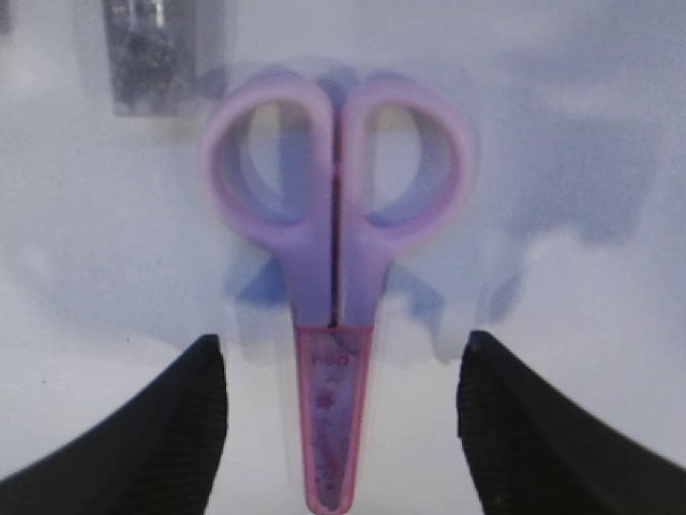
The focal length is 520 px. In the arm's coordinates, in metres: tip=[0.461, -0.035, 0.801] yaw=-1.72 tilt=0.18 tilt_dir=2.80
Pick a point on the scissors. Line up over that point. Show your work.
Scissors: pixel (338, 278)
Spot straight below the gripper: (340, 343)
Error right in the picture ≈ -0.001 m
Error up in the picture ≈ 0.017 m
Picture right, in the arm's axes = (cos(yaw), sin(yaw)) = (cos(-1.72), sin(-1.72)) = (-0.149, -0.989)
Picture up, in the arm's axes = (-sin(yaw), cos(yaw)) = (0.989, -0.149)
Move = error right * picture right + error up * picture up = -0.001 * (-0.149, -0.989) + 0.017 * (0.989, -0.149) = (0.017, -0.002) m
Target = tip + move = (0.461, -0.035) + (0.017, -0.002) = (0.478, -0.037) m
Distance to move = sqrt(0.017^2 + (-0.002)^2) = 0.017 m
Lined up before the move (within 0.02 m)? 0.017 < 0.02, so yes
